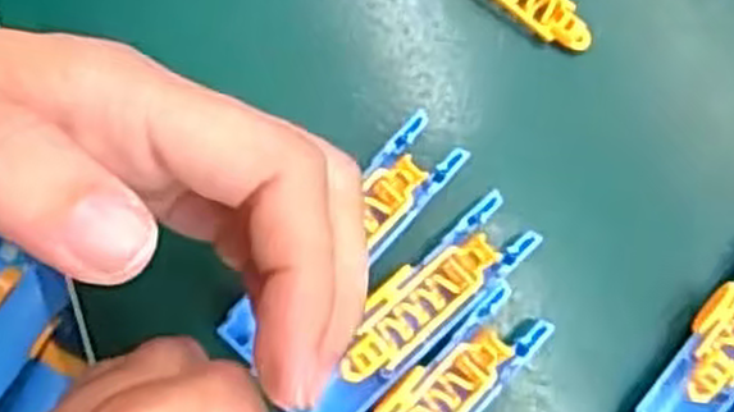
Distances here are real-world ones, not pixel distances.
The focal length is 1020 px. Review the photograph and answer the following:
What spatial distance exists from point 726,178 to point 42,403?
24.3 cm

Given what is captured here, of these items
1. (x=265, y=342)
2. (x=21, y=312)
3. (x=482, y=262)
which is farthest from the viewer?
(x=21, y=312)

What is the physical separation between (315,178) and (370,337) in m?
0.085

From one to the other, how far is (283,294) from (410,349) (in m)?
0.087

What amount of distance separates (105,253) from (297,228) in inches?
1.39

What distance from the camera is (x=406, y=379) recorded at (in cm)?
25.7

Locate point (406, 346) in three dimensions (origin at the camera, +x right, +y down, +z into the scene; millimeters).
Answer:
(10, 35, 258)

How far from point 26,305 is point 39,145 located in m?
0.211

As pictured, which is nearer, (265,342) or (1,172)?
(1,172)

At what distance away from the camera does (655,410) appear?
26.7 centimetres

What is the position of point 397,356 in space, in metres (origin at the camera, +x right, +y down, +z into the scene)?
(0.008, 0.037, 0.257)

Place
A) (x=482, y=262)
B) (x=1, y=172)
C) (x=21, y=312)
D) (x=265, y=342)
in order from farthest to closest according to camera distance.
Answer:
(x=21, y=312), (x=482, y=262), (x=265, y=342), (x=1, y=172)

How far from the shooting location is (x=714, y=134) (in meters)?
0.314

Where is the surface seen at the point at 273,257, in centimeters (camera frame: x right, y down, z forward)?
(-1.6, 0.9, 17.8)

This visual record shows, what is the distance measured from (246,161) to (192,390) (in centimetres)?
4.5

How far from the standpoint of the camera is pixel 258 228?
0.179m

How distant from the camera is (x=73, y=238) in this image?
0.508 ft

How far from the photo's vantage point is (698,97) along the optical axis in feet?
1.051

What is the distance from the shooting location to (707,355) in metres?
0.262

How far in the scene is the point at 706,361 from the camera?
0.857 ft

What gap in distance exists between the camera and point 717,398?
0.868ft

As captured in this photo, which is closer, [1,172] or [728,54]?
[1,172]

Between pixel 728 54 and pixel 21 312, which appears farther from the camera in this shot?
pixel 21 312
